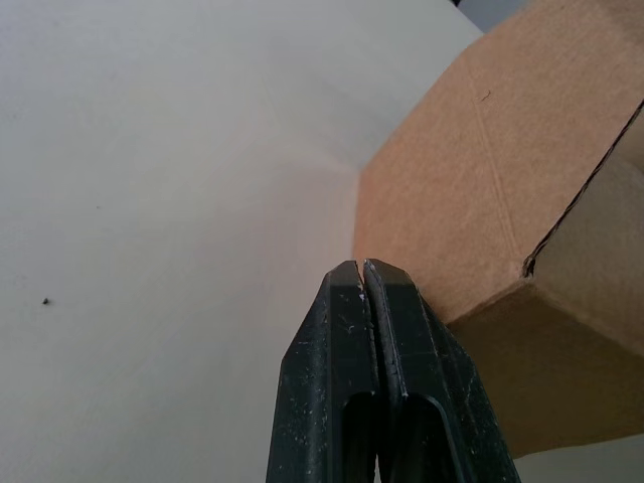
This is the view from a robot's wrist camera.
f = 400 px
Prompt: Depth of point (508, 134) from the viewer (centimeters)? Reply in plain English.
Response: Point (508, 134) appears at a camera distance of 8.8 cm.

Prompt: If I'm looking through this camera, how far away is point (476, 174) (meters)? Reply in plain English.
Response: The range from the camera to point (476, 174) is 0.090 m.

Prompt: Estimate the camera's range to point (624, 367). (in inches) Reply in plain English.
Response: The distance between the lens and point (624, 367) is 3.0 in.

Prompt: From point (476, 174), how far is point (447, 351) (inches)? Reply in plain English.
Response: Going straight from point (476, 174) to point (447, 351) covers 1.7 in.

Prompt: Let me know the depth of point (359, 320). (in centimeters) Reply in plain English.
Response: Point (359, 320) sits 6.9 cm from the camera.

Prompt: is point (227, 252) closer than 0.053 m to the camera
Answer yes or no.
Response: no

